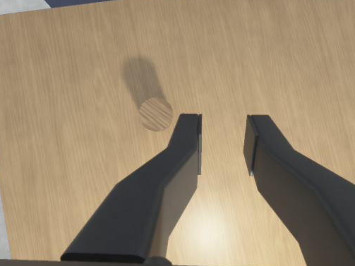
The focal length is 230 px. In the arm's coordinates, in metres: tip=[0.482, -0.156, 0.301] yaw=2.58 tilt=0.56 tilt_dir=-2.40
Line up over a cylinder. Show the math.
Cylinder: pixel (156, 114)
Where the gripper would land: (180, 135)
Offset right in the image ≈ -0.045 m
Offset up in the image ≈ 0.032 m
Image right, in the arm's axes = (cos(yaw), sin(yaw)) = (cos(2.58), sin(2.58)) = (-0.846, 0.533)
Image up, in the arm's axes = (-sin(yaw), cos(yaw)) = (-0.533, -0.846)
Move = offset right × image right + offset up × image up = -0.045 × (-0.846, 0.533) + 0.032 × (-0.533, -0.846) = (0.021, -0.051) m
New position = tip + move = (0.482, -0.156) + (0.021, -0.051) = (0.503, -0.207) m
Length of the move = √(0.021² + (-0.051)²) = 0.055 m
Lined up before the move (within 0.02 m)? 0.055 ≥ 0.02, so no
